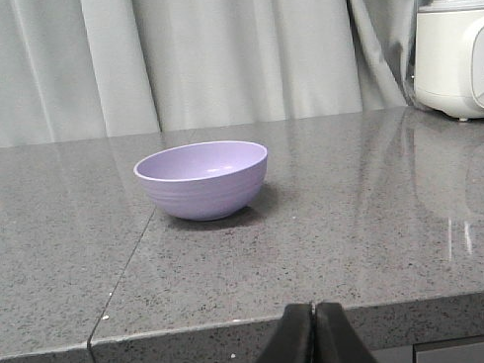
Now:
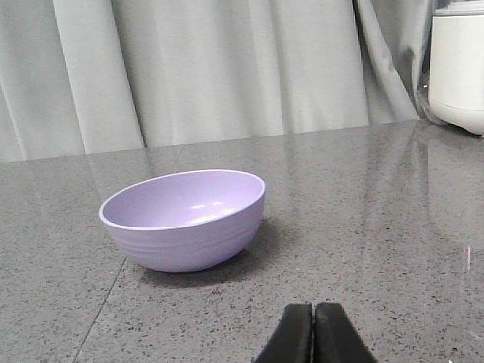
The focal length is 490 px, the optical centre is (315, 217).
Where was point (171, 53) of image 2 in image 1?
[184, 47]
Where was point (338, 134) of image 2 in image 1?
[333, 119]
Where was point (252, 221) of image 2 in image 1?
[256, 179]
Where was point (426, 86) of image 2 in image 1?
[413, 76]
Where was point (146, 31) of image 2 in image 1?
[162, 27]
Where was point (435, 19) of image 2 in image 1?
[419, 15]
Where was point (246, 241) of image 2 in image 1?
[251, 196]
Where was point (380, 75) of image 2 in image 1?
[372, 67]
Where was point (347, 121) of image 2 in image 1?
[342, 108]
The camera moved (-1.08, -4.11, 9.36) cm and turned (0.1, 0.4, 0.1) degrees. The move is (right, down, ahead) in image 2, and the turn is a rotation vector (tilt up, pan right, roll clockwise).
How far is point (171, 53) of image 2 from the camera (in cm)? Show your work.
In image 1: (184, 47)
Lens distortion: small
Corrected for the turn = (184, 47) rotated by (-0.1, -0.4, -0.1) degrees = (180, 48)
Shift in x = 180 - 171 = 9 px, too small to triangulate
Depth ≈ 78.6 cm
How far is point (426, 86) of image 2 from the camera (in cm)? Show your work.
In image 1: (413, 76)
Lens distortion: small
Corrected for the turn = (413, 76) rotated by (-0.1, -0.4, -0.1) degrees = (409, 77)
Shift in x = 409 - 426 = -17 px
Pixels from centre = 409 - 315 = 94 px
Depth = (focal length · move right - pixels from centre · move ahead) / shift = (490 · (-1.08) - 94 · 9.36) / (-17) = (-529.2 - 879.84) / (-17) = -1409.04 / (-17) = 82.9 cm
